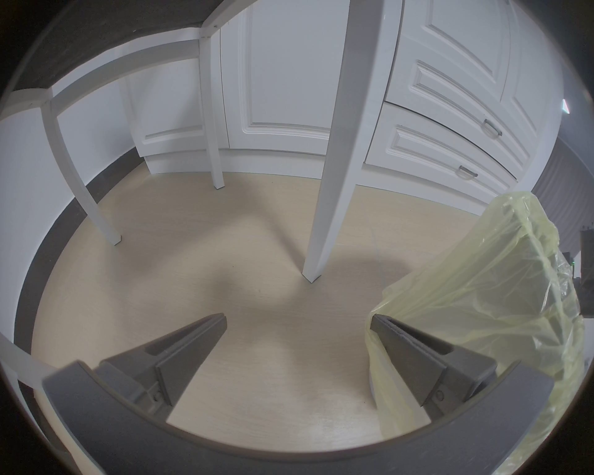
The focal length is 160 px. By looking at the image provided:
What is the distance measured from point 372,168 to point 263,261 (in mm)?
422

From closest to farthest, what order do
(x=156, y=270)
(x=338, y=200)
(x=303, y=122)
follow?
1. (x=338, y=200)
2. (x=156, y=270)
3. (x=303, y=122)

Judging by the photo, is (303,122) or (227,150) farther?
(227,150)

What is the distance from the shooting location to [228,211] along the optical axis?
0.371m

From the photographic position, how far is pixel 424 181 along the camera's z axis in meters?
0.444

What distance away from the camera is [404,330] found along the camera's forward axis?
0.218 ft

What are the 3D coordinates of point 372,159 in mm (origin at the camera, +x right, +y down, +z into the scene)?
(223, -231, 416)

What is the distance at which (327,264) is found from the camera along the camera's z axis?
0.970ft

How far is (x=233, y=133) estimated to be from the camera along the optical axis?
0.383m

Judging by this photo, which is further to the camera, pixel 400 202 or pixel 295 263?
pixel 400 202

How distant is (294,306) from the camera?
23.8cm

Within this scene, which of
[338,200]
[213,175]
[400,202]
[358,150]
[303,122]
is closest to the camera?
[358,150]

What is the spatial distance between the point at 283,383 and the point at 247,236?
263 mm

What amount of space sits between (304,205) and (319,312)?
0.262m

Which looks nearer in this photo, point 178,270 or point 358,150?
point 358,150

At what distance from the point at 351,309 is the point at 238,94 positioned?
533mm

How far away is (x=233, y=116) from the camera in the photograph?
34.6 cm

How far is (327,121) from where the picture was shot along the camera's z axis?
351mm

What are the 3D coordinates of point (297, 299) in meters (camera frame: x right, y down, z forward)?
(0.001, 0.098, 0.247)

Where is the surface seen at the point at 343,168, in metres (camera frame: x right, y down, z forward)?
(0.037, -0.055, 0.117)

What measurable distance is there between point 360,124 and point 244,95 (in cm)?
39.3

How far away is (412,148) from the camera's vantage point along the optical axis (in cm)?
36.4

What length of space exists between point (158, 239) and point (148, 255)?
0.044 meters
